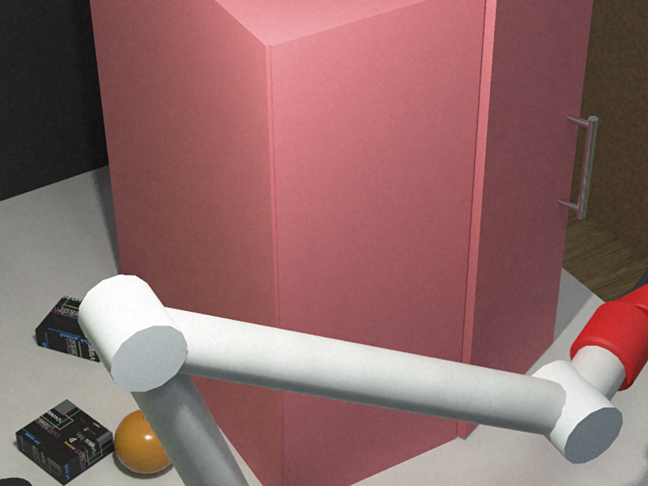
- Compute the depth of the spot at (424, 202) in camera coordinates. Report lengths in cm.
- That's 148 cm.
- depth from camera for the spot at (140, 306)
Report lengths in cm.
- Roughly 122 cm.
- what depth is the spot at (413, 432) at
Report lengths in cm.
- It's about 168 cm away.
- How far away does the spot at (342, 475) sit from the point where this was shot, in cm?
- Looks like 165 cm.
- The spot at (405, 241) from the box located at (65, 441), distance, in cm?
- The distance is about 49 cm.
- How far away from the viewer does the spot at (405, 241) sit, in cm?
- The depth is 150 cm.
- Quick one: depth of the box located at (65, 441), in cm?
- Maybe 169 cm.
- If I'm looking through this camera, how far away is the spot at (635, 303), in cm?
- I'd estimate 148 cm.
